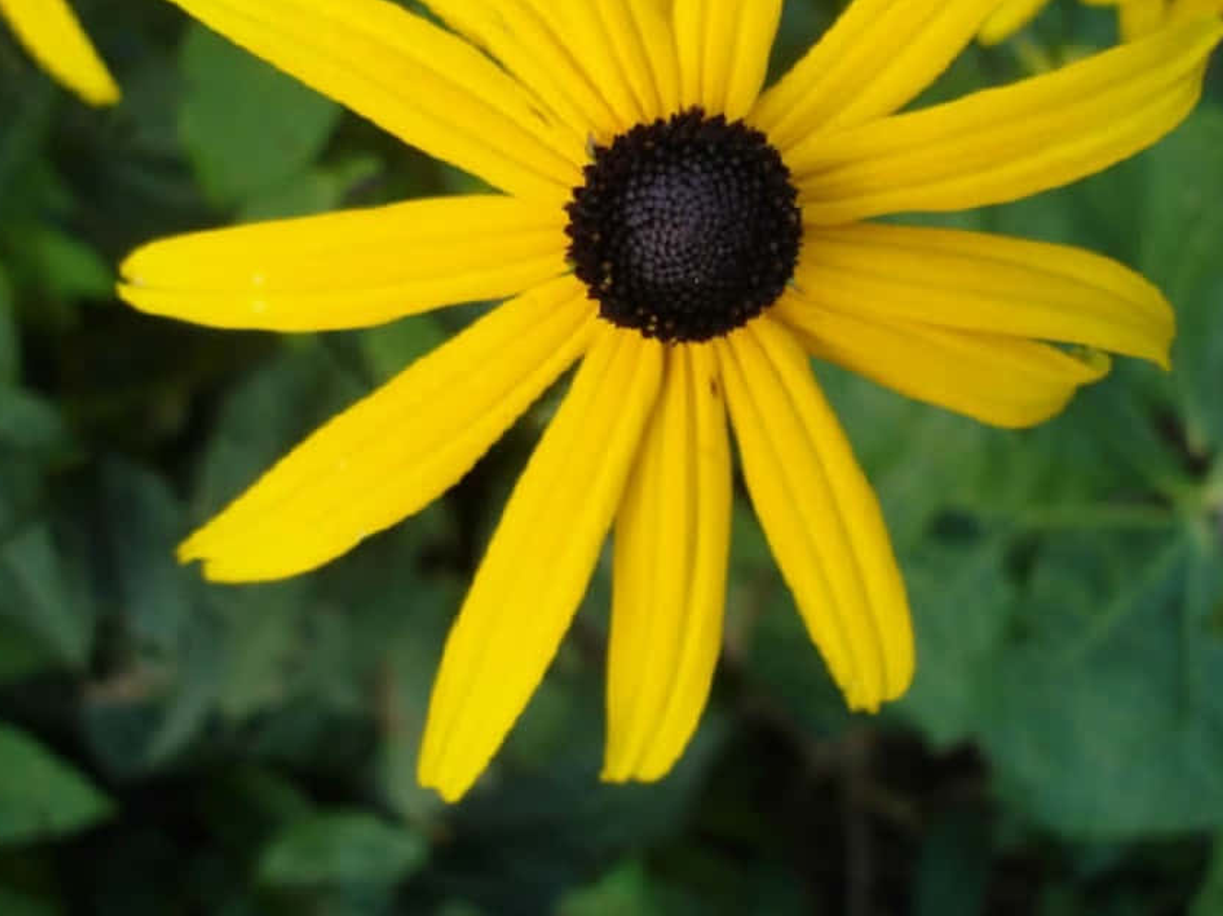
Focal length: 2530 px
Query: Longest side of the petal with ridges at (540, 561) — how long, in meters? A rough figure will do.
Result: 0.04 meters
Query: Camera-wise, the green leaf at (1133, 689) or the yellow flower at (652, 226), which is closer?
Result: the yellow flower
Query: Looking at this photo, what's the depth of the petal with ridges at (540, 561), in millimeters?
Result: 183 millimeters
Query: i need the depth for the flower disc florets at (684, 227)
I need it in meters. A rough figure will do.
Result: 0.18 meters
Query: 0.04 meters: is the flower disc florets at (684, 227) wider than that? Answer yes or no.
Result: no
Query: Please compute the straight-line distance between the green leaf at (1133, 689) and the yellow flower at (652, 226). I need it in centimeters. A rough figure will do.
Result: 13 centimeters
